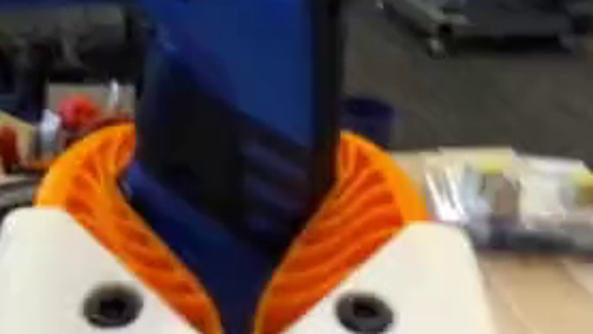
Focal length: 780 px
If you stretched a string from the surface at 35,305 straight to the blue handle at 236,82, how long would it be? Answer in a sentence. Between the surface at 35,305 and the blue handle at 236,82, the distance is 0.059 meters.
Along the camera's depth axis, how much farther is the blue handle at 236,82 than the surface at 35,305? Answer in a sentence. Along the depth axis, the blue handle at 236,82 lies beyond the surface at 35,305 by 0.029 meters.
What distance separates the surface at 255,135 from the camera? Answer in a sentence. The surface at 255,135 sits 0.163 meters from the camera.
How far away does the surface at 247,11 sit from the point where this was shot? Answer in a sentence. Looking through the camera, the surface at 247,11 is about 0.153 meters away.
